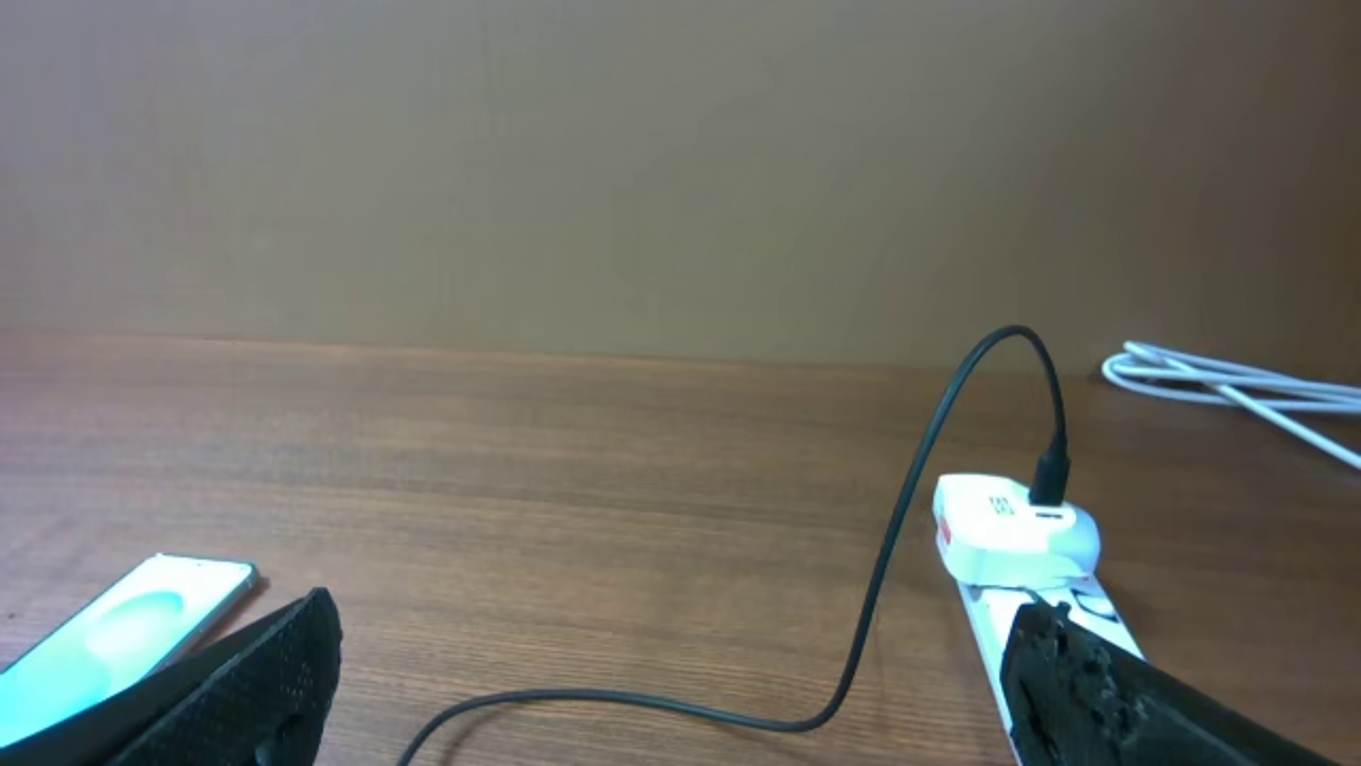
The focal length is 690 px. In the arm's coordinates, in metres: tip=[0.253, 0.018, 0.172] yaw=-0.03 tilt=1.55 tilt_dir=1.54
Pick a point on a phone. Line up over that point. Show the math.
Phone: pixel (149, 618)
Going straight down, the gripper lands: below the picture
Offset right in the picture ≈ -0.260 m
Offset up in the picture ≈ 0.181 m
Picture right, in the arm's axes = (cos(yaw), sin(yaw)) = (cos(-0.03), sin(-0.03)) = (1.000, -0.030)
Picture up, in the arm's axes = (-sin(yaw), cos(yaw)) = (0.030, 1.000)
Move = offset right × picture right + offset up × picture up = -0.260 × (1.000, -0.030) + 0.181 × (0.030, 1.000) = (-0.255, 0.189) m
Target = tip + move = (0.253, 0.018) + (-0.255, 0.189) = (-0.002, 0.207) m
Length of the move = √((-0.255)² + 0.189²) = 0.317 m
Lined up to begin with (within 0.02 m)? 0.317 ≥ 0.02, so no
